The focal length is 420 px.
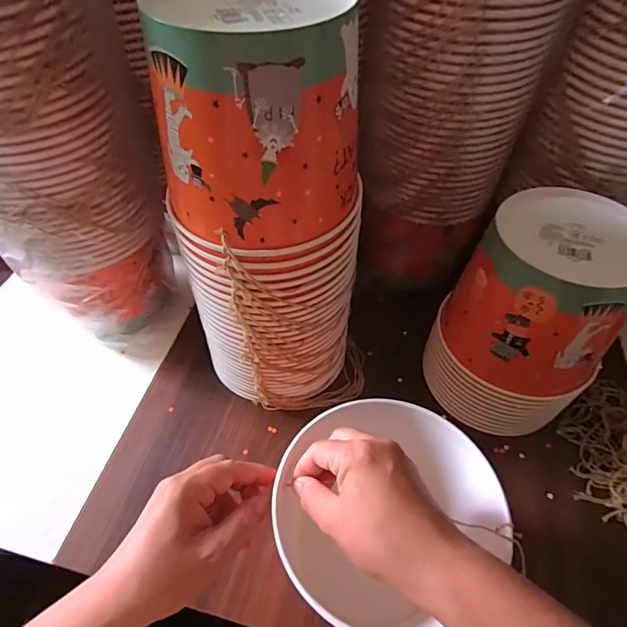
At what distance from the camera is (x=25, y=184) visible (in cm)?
36.9

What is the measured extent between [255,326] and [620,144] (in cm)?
36.1

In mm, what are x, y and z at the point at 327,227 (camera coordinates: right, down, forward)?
(11, -65, 328)

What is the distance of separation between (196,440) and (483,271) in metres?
0.343

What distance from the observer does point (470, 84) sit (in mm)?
390

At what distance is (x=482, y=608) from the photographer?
20.6 cm

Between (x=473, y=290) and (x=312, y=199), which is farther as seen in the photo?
(x=473, y=290)

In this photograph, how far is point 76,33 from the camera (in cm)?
33.3

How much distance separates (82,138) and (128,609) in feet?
1.185

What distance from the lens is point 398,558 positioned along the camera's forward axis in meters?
0.225

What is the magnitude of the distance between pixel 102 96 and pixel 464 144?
1.099 ft

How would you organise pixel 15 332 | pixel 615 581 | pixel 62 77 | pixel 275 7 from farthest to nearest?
pixel 15 332 → pixel 615 581 → pixel 62 77 → pixel 275 7

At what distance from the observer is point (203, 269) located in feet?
1.151

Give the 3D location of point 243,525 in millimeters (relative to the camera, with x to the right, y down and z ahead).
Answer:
(-48, 144, 280)

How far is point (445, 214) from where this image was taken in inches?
19.27

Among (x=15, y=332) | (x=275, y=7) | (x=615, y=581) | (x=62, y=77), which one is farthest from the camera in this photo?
(x=15, y=332)

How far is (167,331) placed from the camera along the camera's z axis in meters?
0.558

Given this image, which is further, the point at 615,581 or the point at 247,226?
the point at 615,581

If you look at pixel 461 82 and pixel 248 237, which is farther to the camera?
pixel 461 82

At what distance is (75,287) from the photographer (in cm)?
45.8

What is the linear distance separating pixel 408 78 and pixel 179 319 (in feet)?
1.255

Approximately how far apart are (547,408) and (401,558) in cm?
30.8

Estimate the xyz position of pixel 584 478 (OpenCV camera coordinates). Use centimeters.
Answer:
(28.2, 17.4, 44.2)
